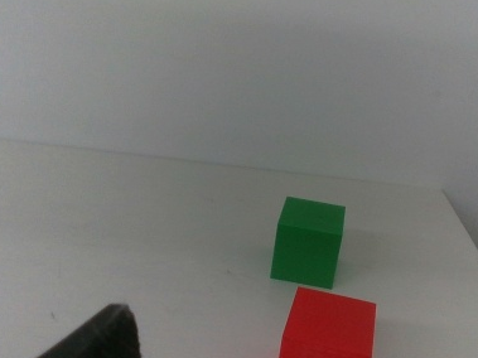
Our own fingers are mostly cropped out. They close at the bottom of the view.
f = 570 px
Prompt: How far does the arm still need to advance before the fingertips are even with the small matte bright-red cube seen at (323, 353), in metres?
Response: The gripper's remaining advance to be level with the small matte bright-red cube seen at (323, 353) is 0.160 metres.

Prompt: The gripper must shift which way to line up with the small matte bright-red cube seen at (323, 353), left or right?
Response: To center on the small matte bright-red cube seen at (323, 353), the arm must translate right.

